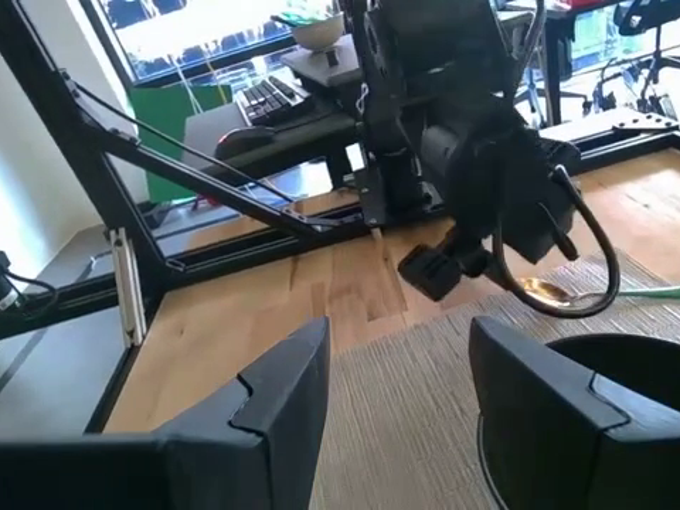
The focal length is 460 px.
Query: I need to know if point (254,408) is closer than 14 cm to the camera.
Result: Yes
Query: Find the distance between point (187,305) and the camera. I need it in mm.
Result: 605 mm
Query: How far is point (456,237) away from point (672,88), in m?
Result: 3.320 m
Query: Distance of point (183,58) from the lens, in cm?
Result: 321.2 cm
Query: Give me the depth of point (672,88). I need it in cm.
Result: 278.8 cm
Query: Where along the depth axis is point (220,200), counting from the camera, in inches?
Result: 23.2 in
